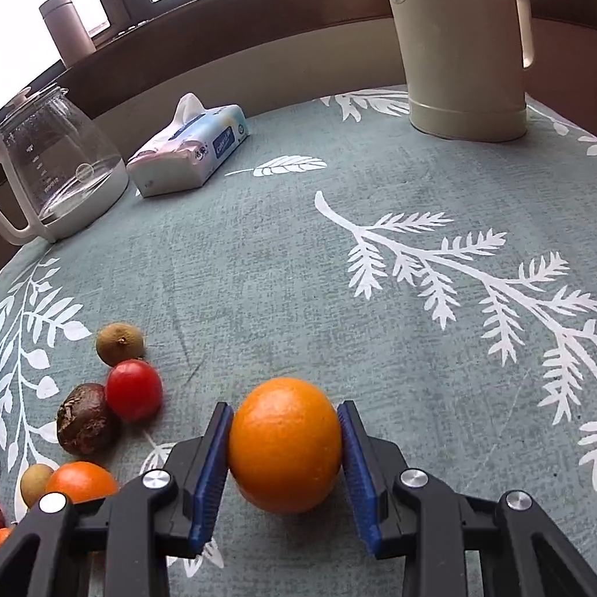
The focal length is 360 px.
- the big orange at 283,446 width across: 3.4 cm
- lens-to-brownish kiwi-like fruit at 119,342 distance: 18.2 cm
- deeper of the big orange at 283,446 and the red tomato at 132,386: the red tomato
